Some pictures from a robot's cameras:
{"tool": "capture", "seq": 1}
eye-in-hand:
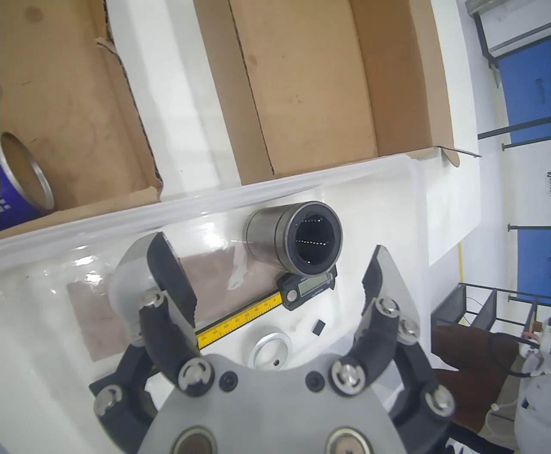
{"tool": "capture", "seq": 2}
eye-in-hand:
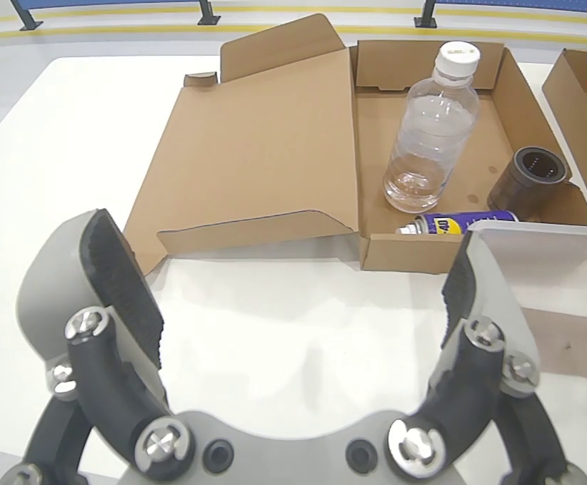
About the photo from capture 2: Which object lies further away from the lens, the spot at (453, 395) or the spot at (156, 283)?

the spot at (156, 283)

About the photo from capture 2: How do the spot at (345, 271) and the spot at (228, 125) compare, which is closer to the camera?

the spot at (345, 271)

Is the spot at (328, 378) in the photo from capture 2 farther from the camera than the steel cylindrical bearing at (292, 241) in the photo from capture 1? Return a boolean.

true

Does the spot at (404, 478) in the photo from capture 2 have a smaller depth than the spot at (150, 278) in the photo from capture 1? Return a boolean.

true

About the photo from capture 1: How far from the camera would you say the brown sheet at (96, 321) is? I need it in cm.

13.7 cm

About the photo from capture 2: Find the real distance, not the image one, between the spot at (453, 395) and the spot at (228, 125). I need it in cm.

43.8 cm

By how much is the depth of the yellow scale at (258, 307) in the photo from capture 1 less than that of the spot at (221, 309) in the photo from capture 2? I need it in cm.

15.6 cm

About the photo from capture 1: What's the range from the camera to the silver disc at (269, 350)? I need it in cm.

21.0 cm

